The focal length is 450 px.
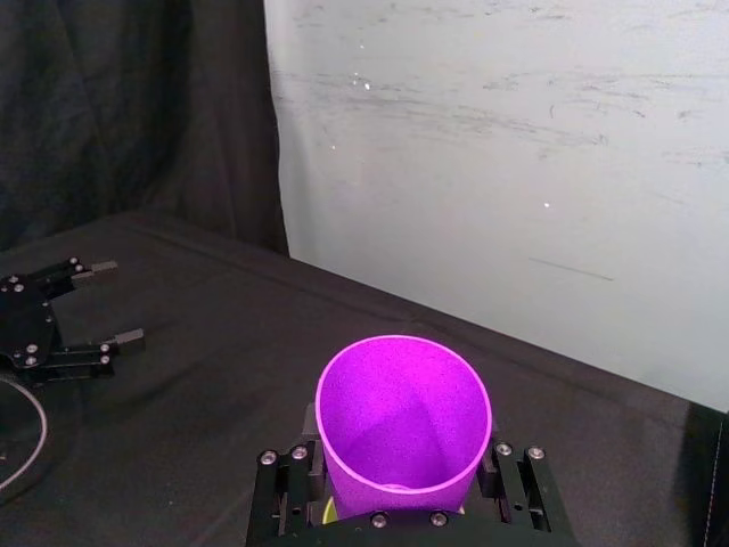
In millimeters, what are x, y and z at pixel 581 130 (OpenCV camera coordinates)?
(271, -191, 567)

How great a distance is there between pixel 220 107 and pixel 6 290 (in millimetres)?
546

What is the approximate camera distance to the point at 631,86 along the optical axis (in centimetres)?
51.5

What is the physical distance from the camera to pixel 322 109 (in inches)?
32.10

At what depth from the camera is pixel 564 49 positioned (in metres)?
0.542

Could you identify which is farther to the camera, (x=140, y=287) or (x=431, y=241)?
(x=431, y=241)

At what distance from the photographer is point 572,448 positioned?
337 mm

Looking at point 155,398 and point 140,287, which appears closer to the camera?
point 155,398

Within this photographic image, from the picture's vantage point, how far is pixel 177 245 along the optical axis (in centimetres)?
66.1

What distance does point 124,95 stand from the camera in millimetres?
690

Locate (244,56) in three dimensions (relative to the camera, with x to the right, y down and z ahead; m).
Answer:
(-0.203, -0.366, 0.728)

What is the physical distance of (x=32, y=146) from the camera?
2.095 ft

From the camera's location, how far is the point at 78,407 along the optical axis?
387mm

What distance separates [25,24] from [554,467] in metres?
0.790

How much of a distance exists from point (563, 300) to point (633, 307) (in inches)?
3.79

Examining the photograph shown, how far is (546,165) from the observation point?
2.014 feet

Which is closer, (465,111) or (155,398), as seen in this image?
(155,398)

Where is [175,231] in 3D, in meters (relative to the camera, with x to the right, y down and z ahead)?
(-0.303, -0.077, 0.702)

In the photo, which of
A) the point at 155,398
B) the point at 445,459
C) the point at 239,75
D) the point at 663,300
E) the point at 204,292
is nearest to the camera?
the point at 445,459

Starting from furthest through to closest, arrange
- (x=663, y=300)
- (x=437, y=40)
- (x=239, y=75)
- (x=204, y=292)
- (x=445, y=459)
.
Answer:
1. (x=239, y=75)
2. (x=437, y=40)
3. (x=663, y=300)
4. (x=204, y=292)
5. (x=445, y=459)

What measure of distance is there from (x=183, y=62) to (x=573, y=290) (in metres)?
0.714

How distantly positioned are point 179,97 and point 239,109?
10.0 cm

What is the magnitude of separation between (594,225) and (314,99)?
52.2 centimetres
